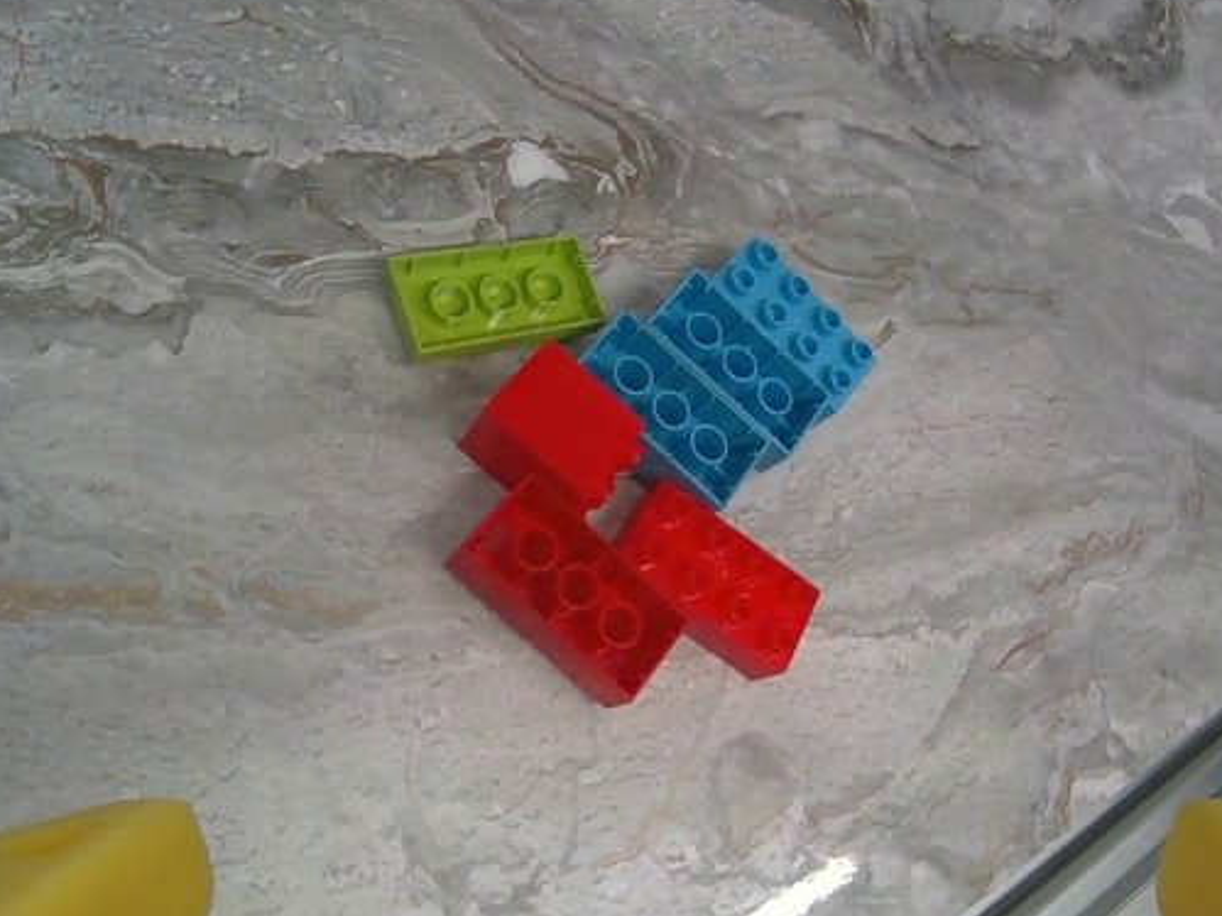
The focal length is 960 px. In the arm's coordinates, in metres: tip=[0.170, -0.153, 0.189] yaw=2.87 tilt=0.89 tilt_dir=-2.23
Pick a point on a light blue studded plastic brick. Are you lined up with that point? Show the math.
Light blue studded plastic brick: at (757, 277)
Spot straight below the gripper: (386, 847)
Error right in the image: about 0.104 m
Error up in the image: about 0.188 m
Image right, in the arm's axes = (cos(yaw), sin(yaw)) = (cos(2.87), sin(2.87)) = (-0.963, 0.268)
Image up, in the arm's axes = (-sin(yaw), cos(yaw)) = (-0.268, -0.963)
Move = error right * image right + error up * image up = 0.104 * (-0.963, 0.268) + 0.188 * (-0.268, -0.963) = (-0.151, -0.153) m
Target = tip + move = (0.170, -0.153) + (-0.151, -0.153) = (0.019, -0.306) m
Length of the move = sqrt((-0.151)^2 + (-0.153)^2) = 0.215 m
Lined up (within 0.02 m)? 0.215 >= 0.02, so no
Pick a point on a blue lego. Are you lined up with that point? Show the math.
Blue lego: at (701, 442)
Spot straight below the gripper: (386, 847)
Error right in the image: about 0.084 m
Error up in the image: about 0.123 m
Image right, in the arm's axes = (cos(yaw), sin(yaw)) = (cos(2.87), sin(2.87)) = (-0.963, 0.268)
Image up, in the arm's axes = (-sin(yaw), cos(yaw)) = (-0.268, -0.963)
Move = error right * image right + error up * image up = 0.084 * (-0.963, 0.268) + 0.123 * (-0.268, -0.963) = (-0.114, -0.096) m
Target = tip + move = (0.170, -0.153) + (-0.114, -0.096) = (0.056, -0.249) m
Length of the move = sqrt((-0.114)^2 + (-0.096)^2) = 0.149 m
Lined up (within 0.02 m)? 0.149 >= 0.02, so no
